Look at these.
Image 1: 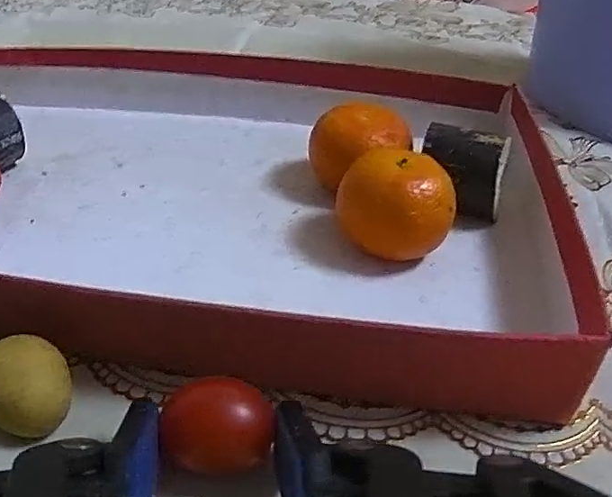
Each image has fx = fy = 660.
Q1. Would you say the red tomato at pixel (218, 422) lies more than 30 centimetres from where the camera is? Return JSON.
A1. {"estimate": false}

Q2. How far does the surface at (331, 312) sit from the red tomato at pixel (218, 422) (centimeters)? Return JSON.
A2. {"estimate_cm": 8.9}

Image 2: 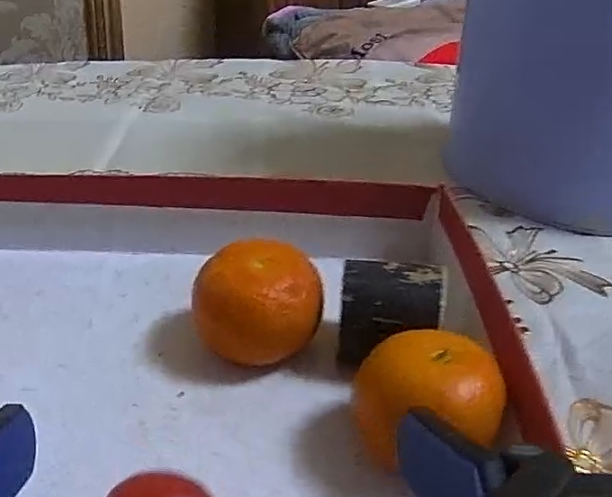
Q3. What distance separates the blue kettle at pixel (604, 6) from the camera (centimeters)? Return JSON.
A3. {"estimate_cm": 28.1}

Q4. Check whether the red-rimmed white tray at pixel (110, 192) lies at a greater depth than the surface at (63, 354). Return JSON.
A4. {"estimate": true}

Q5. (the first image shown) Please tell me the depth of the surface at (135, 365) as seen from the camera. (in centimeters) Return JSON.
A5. {"estimate_cm": 18.8}

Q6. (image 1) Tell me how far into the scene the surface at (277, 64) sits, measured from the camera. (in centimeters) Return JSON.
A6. {"estimate_cm": 32.5}

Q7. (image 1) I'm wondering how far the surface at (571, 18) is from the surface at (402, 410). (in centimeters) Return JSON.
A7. {"estimate_cm": 28.5}

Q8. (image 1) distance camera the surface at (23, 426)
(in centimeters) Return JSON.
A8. {"estimate_cm": 15.8}

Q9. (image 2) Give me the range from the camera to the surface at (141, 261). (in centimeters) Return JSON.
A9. {"estimate_cm": 26.9}

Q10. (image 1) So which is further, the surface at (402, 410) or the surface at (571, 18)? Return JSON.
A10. {"estimate": "surface at (571, 18)"}

